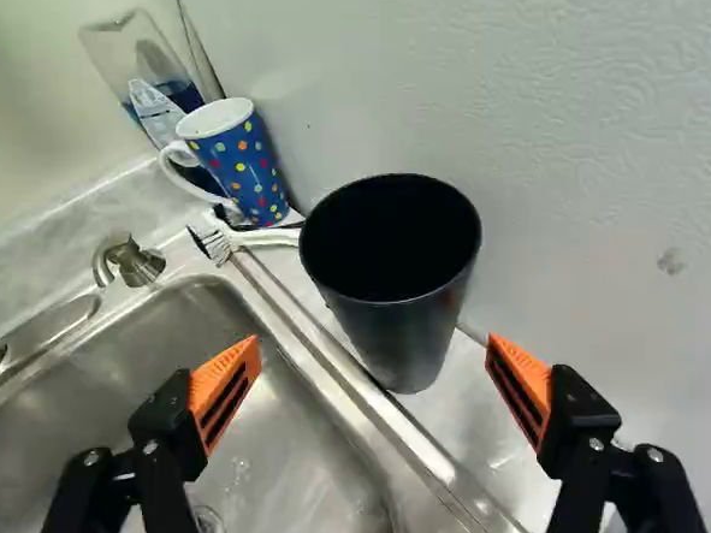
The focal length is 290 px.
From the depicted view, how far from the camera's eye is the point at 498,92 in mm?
129

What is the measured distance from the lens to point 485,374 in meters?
0.248

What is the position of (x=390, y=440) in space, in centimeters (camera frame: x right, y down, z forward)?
(2.9, 14.4, 23.0)

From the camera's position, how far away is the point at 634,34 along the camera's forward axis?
3.40 inches

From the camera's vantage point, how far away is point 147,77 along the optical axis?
0.340 m

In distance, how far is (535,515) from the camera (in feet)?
0.608

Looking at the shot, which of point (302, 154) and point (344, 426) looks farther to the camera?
point (302, 154)

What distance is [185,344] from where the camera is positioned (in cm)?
43.0

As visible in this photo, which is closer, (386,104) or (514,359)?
(514,359)

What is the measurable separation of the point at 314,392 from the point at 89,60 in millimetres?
462

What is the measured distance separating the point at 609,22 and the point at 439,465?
266mm

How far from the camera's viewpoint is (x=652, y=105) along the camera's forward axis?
0.092m

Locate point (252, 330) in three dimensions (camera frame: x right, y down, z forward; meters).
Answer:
(-0.138, 0.086, 0.388)

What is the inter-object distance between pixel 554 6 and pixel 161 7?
45.6 centimetres

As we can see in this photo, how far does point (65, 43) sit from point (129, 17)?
78mm

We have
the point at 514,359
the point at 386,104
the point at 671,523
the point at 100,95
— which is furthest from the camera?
the point at 100,95

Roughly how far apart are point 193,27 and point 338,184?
0.275 m

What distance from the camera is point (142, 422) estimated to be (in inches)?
4.08

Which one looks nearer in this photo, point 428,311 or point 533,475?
point 428,311

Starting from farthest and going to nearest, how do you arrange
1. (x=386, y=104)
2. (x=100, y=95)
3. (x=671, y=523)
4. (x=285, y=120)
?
(x=100, y=95), (x=285, y=120), (x=386, y=104), (x=671, y=523)

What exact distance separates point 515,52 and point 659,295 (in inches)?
4.95

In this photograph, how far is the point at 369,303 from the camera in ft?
0.380

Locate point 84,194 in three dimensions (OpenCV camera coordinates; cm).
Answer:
(-35.8, -9.5, 39.3)
